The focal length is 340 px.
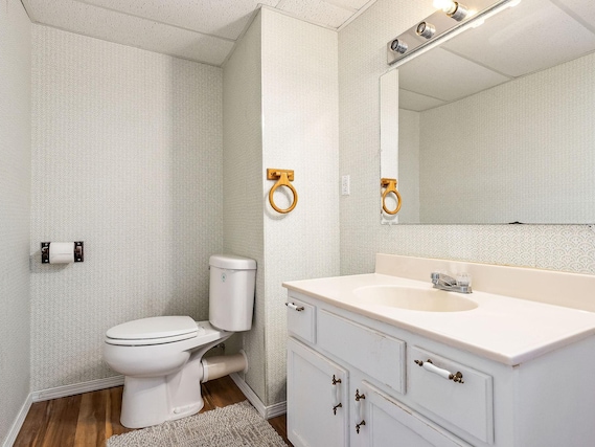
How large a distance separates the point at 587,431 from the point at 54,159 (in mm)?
2609

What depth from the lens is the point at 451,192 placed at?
1417 mm

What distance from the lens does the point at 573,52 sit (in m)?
1.05

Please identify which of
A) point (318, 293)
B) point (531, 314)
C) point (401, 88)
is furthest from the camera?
point (401, 88)

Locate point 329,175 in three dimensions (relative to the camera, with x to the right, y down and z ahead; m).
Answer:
(0.19, -0.28, 2.01)

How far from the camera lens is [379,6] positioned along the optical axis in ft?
5.70

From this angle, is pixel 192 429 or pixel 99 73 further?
pixel 99 73

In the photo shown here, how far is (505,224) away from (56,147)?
7.76ft

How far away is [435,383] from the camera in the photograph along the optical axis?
0.82 m

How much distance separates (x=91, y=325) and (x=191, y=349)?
745mm

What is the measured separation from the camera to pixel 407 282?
58.5 inches

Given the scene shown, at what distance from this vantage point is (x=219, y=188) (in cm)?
247

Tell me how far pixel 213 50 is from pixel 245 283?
5.09 feet

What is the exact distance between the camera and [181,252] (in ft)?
7.67

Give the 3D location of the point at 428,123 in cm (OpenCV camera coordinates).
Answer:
(58, -45, 151)

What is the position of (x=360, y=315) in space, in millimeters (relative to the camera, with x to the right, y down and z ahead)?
(197, 290, 1070)

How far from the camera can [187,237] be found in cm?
236

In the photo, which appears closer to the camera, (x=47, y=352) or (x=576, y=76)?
(x=576, y=76)

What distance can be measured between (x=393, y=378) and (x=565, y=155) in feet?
2.83

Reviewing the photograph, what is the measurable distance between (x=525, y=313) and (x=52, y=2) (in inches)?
98.0

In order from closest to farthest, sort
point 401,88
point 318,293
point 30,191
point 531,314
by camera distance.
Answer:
point 531,314, point 318,293, point 401,88, point 30,191

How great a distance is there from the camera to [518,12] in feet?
3.93

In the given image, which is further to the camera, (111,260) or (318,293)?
(111,260)
